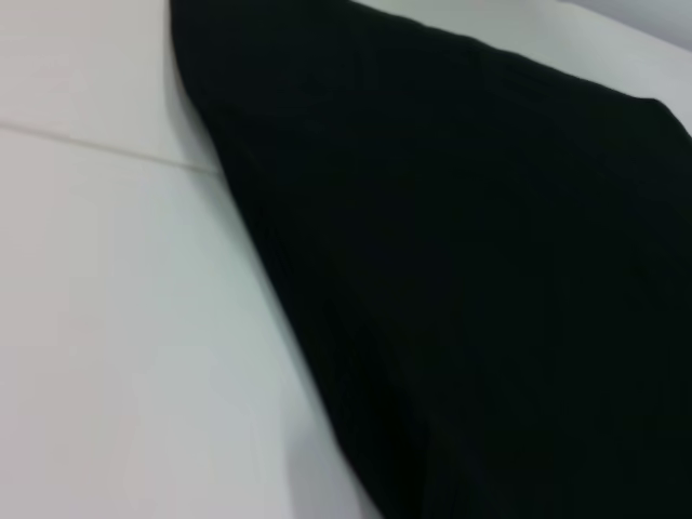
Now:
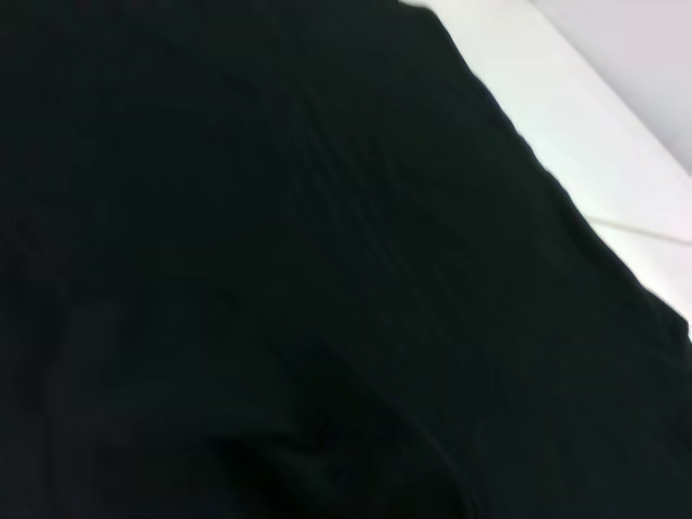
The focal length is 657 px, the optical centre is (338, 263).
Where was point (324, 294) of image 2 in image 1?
[617, 389]
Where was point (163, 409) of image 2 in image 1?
[511, 484]
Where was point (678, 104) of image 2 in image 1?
out of view
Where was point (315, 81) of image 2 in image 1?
[570, 186]
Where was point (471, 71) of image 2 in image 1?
out of view
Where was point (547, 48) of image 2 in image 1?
out of view
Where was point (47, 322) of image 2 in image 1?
[416, 404]
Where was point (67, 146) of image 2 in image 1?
[400, 259]
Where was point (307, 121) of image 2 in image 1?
[571, 224]
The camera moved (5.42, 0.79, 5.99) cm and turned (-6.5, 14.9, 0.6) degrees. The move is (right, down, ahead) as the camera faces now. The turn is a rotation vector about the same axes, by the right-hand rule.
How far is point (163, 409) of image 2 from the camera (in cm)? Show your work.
Same point in image 1: (511, 484)
Lens distortion: small
Without the rotation = (511, 484) rotated by (6.5, -14.9, -0.6) degrees = (335, 397)
Disparity in x = 335 − 163 = 172 px
Pixels from centre = 335 − 338 = -3 px
Depth = (focal length × move right − pixels from centre × move ahead) / disparity = (657 × 5.42 − (-3) × 5.99) / 172 = (3560.94 − (-17.97)) / 172 = 3578.91 / 172 = 20.8 cm
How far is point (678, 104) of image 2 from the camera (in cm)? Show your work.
Same point in image 1: out of view, so can't triangulate
Depth ≈ 91.8 cm
